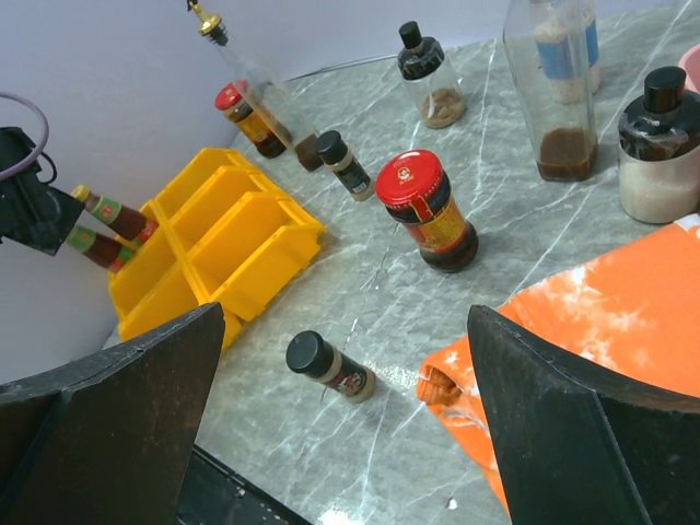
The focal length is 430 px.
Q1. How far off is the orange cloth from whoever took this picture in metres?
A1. approximately 0.34 meters

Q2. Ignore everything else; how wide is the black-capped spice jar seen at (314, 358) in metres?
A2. approximately 0.03 meters

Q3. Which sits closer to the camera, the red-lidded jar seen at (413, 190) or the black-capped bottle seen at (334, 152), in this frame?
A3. the red-lidded jar

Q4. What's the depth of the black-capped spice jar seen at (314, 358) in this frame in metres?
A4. approximately 0.38 meters

